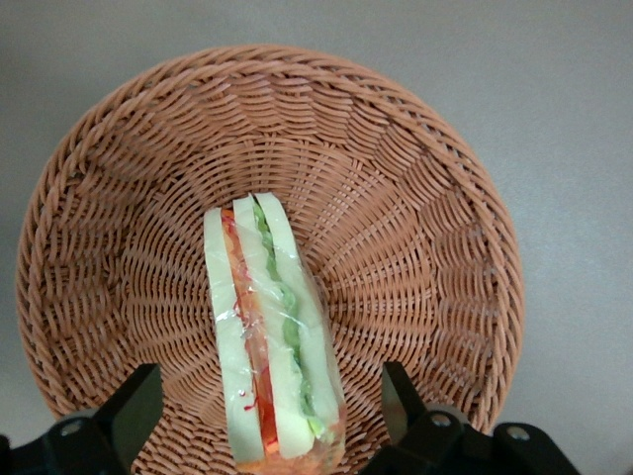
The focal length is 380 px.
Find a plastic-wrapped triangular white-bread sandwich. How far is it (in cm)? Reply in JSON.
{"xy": [284, 405], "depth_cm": 16.6}
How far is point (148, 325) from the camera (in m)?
0.27
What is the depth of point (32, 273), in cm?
22.3
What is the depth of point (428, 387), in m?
0.25
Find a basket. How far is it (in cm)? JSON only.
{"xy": [399, 217], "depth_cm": 24.5}
